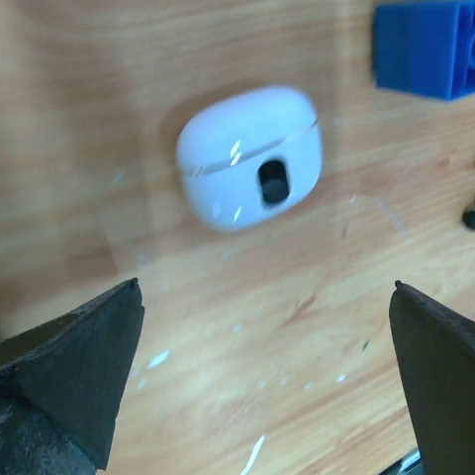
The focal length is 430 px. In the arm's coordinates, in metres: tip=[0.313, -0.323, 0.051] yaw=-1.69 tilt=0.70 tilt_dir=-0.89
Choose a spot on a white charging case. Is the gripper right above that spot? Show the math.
White charging case: at (248, 150)
Going straight down, the gripper lands at: (219, 250)
Gap right in the image ~ 0.000 m
Gap up in the image ~ 0.047 m
Image right, in the arm's axes = (cos(yaw), sin(yaw)) = (cos(-1.69), sin(-1.69)) = (-0.119, -0.993)
Image up, in the arm's axes = (-sin(yaw), cos(yaw)) = (0.993, -0.119)
Move = gap right * image right + gap up * image up = 0.000 * (-0.119, -0.993) + 0.047 * (0.993, -0.119) = (0.047, -0.006) m
New position = tip + move = (0.313, -0.323) + (0.047, -0.006) = (0.360, -0.329) m
Distance to move = sqrt(0.047**2 + (-0.006)**2) = 0.047 m
Lined up (within 0.02 m)? 0.047 >= 0.02, so no
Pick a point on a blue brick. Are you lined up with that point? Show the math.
Blue brick: at (455, 48)
Going straight down, the gripper lands at: (219, 250)
Gap right in the image ~ 0.074 m
Gap up in the image ~ 0.079 m
Image right, in the arm's axes = (cos(yaw), sin(yaw)) = (cos(-1.69), sin(-1.69)) = (-0.119, -0.993)
Image up, in the arm's axes = (-sin(yaw), cos(yaw)) = (0.993, -0.119)
Move = gap right * image right + gap up * image up = 0.074 * (-0.119, -0.993) + 0.079 * (0.993, -0.119) = (0.070, -0.083) m
New position = tip + move = (0.313, -0.323) + (0.070, -0.083) = (0.383, -0.406) m
Distance to move = sqrt(0.070**2 + (-0.083)**2) = 0.109 m
Lined up (within 0.02 m)? 0.109 >= 0.02, so no
